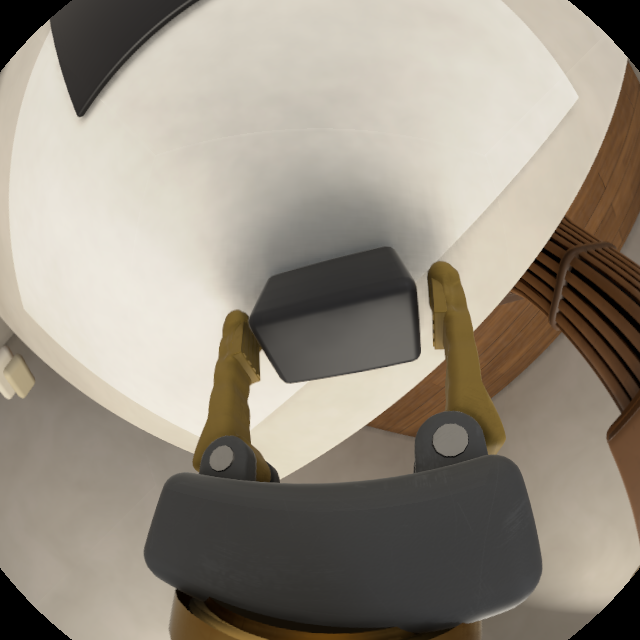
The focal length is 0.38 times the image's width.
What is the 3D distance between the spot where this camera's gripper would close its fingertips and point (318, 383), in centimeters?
10.3

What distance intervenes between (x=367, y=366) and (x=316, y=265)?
0.202ft

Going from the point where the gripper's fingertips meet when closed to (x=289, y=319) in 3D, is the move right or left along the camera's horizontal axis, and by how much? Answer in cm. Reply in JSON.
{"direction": "left", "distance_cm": 2.3}

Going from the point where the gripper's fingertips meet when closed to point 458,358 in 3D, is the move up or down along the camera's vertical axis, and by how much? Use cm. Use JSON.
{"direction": "down", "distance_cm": 2.0}

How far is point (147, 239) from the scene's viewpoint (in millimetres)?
134

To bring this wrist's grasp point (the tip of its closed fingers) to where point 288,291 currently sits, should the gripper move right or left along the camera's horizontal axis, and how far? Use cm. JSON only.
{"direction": "left", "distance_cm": 2.5}

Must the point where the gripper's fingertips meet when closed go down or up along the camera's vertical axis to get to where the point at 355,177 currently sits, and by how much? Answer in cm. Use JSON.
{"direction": "up", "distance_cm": 6.7}

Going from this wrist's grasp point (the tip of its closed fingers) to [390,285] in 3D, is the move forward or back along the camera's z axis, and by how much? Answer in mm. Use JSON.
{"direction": "back", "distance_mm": 39}

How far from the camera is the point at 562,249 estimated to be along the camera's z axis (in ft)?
1.082

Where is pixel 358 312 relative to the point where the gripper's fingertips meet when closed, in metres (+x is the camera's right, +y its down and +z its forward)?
(0.007, 0.005, -0.033)

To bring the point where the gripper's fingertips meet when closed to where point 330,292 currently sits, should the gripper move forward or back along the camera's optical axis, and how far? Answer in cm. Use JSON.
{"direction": "back", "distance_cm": 3.1}

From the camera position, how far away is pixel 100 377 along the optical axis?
0.820 feet

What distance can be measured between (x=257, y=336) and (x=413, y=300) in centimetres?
7.3

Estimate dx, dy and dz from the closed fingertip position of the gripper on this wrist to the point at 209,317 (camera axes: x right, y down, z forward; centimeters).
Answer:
(-9.3, 0.6, 3.6)

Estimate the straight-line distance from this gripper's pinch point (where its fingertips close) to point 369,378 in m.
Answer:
0.099

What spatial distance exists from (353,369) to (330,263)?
2.28 inches

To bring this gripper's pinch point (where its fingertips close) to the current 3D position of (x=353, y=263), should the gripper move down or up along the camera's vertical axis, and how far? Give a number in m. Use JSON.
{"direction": "up", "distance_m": 0.021}

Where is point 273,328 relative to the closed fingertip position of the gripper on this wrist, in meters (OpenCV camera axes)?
(-0.031, 0.012, -0.026)

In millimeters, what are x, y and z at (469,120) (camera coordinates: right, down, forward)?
(81, -109, 83)

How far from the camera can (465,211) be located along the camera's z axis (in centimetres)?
11.6
